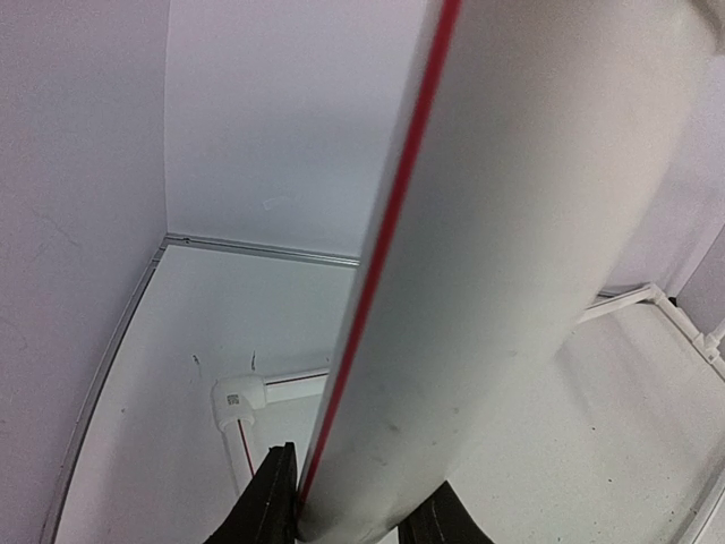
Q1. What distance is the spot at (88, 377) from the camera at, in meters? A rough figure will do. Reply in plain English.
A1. The z-distance from the camera to the spot at (88, 377) is 0.32 meters.

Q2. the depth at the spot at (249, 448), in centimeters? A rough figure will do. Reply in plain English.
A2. From where the picture was taken, the spot at (249, 448) is about 32 centimeters away.

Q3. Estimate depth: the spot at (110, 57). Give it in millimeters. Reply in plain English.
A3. The distance from the camera to the spot at (110, 57) is 275 millimeters.

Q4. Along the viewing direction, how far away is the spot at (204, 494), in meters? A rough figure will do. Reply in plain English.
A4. From where the picture was taken, the spot at (204, 494) is about 0.27 meters away.

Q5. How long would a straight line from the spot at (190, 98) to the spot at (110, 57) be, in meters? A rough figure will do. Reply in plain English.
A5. The segment joining the spot at (190, 98) and the spot at (110, 57) has a length of 0.17 meters.

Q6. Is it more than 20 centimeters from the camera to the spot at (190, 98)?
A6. yes

